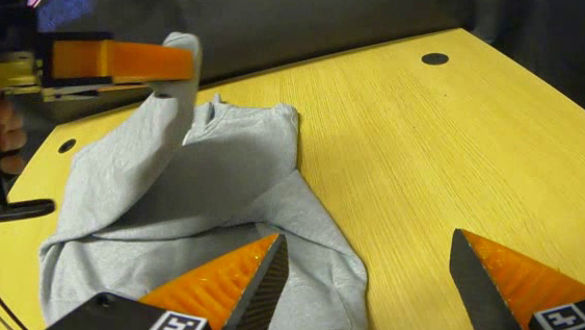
Can you tell how far the surface at (x=293, y=171) is from the camera? Round it. Use a full sentence.
Answer: In this image, the depth of the surface at (x=293, y=171) is roughly 41 centimetres.
Kindly provide the distance between the table at (x=530, y=167) and the surface at (x=422, y=64). Round it. Use a full sentence.
Answer: The direct distance between the table at (x=530, y=167) and the surface at (x=422, y=64) works out to 34 centimetres.
distance camera the surface at (x=552, y=172)
Round it. Use a full sentence.
Answer: The depth at the surface at (x=552, y=172) is 30 centimetres.
What's the length of the vector from the surface at (x=323, y=133) to the surface at (x=470, y=284)? Round it. Use a full sentence.
Answer: A straight line from the surface at (x=323, y=133) to the surface at (x=470, y=284) would be 38 centimetres long.
Which is the more faraway one, the surface at (x=323, y=133) or the surface at (x=155, y=198)? Use a full sentence.
Answer: Of the surface at (x=323, y=133) and the surface at (x=155, y=198), the one with the larger depth is the surface at (x=323, y=133).
If I'm looking through this camera, how far away is the surface at (x=470, y=284)? Round it. Use a full sentence.
Answer: The range from the camera to the surface at (x=470, y=284) is 12 centimetres.
camera to the table at (x=530, y=167) distance pls
Round it. Use a full sentence.
Answer: The table at (x=530, y=167) sits 32 centimetres from the camera.
the depth at the surface at (x=292, y=77)? Round it. Use a full sentence.
Answer: The range from the camera to the surface at (x=292, y=77) is 64 centimetres.
